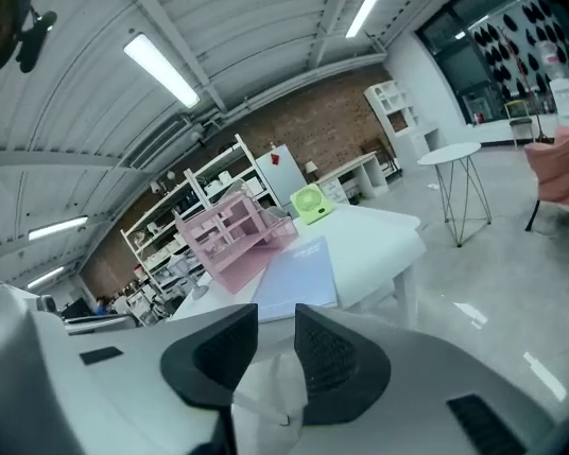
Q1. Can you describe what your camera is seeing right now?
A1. A tilted view past a gripper's two black fingers shows a white table with a few items on it, in a large room with shelves, a brick wall and a metal ceiling with strip lights.

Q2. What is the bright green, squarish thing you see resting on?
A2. The white table

Q3. What's the range from the camera to the notebook seen at (298, 280), in m? A rough figure will do.
A3. 0.3

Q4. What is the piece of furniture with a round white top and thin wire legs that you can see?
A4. A small side table

